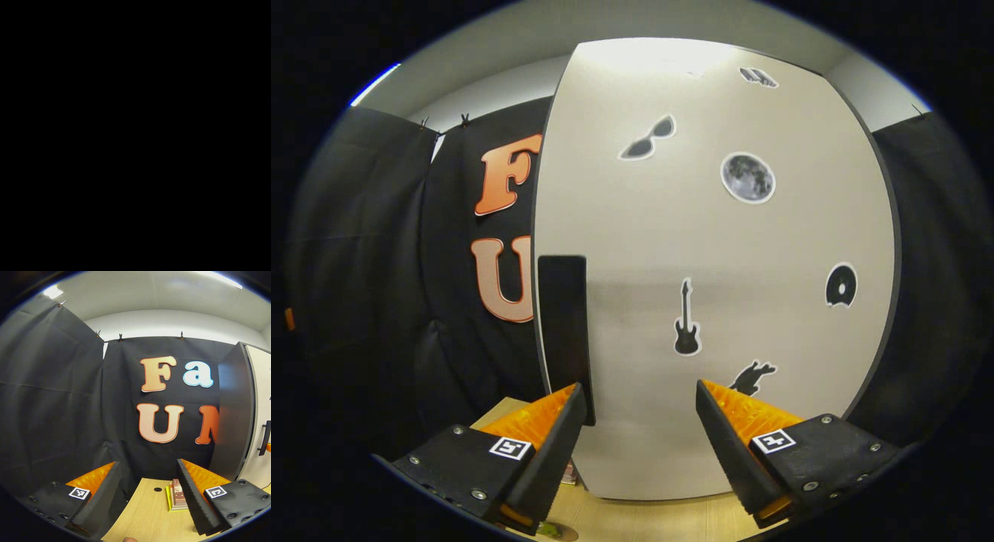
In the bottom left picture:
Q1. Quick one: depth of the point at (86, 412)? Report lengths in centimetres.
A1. 77.3 cm.

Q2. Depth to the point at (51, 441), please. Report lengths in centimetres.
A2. 46.1 cm.

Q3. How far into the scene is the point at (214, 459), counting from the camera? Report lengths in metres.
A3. 0.566 m.

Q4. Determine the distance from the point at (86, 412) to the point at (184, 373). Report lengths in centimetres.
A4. 78.0 cm.

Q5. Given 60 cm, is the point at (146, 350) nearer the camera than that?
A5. No.

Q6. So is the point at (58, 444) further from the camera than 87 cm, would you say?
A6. No.

